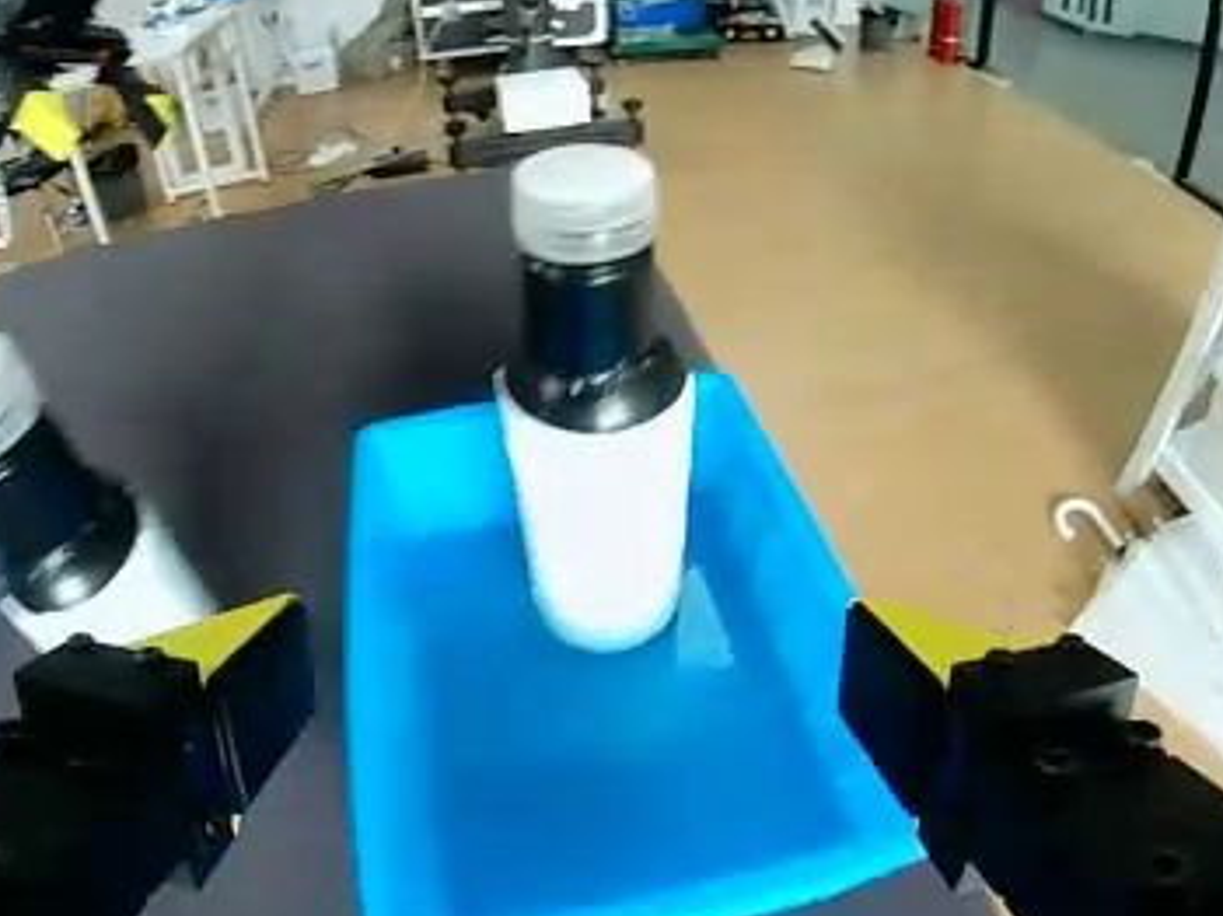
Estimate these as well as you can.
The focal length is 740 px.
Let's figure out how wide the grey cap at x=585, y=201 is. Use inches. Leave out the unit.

1.5

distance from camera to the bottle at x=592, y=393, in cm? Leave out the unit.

21.8

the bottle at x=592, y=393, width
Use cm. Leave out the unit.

6.1

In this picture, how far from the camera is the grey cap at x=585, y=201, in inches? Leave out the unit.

7.4

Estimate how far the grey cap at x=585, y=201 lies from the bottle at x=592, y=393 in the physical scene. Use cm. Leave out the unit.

5.9

